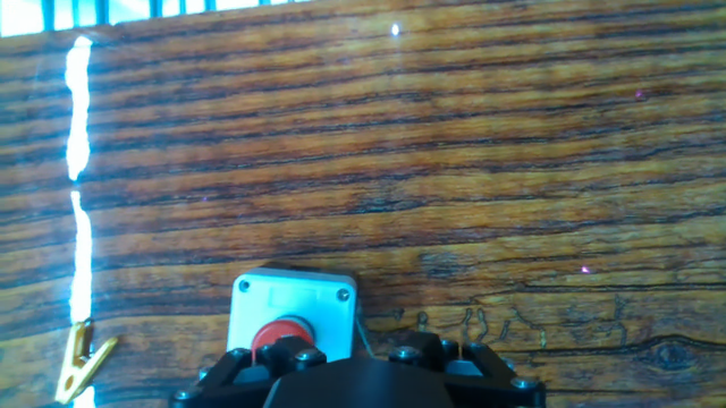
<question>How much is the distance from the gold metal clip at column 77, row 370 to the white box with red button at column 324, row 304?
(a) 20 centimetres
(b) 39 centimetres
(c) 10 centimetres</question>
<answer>(a) 20 centimetres</answer>
